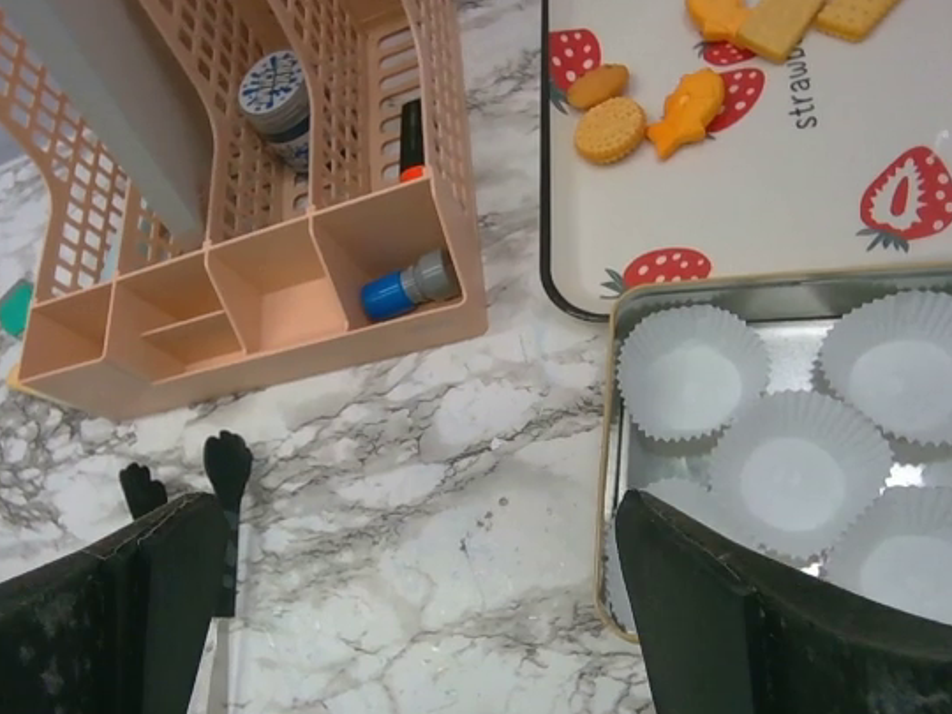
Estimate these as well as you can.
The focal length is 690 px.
Query: Would a rightward swipe starting at the jagged orange cookie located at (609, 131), as seen by the camera, head toward the white paper cup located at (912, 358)?
Result: yes
Query: Is it wrong to say the white paper cup isn't to the right of the jagged orange cookie?
Result: yes
Query: Which side of the image, left or right, is nearer to the peach plastic organiser located at (249, 307)?
Result: left
Query: With a dark bar growing down from the image's top, would the jagged orange cookie stay uncovered longer than the white paper cup?
Result: no
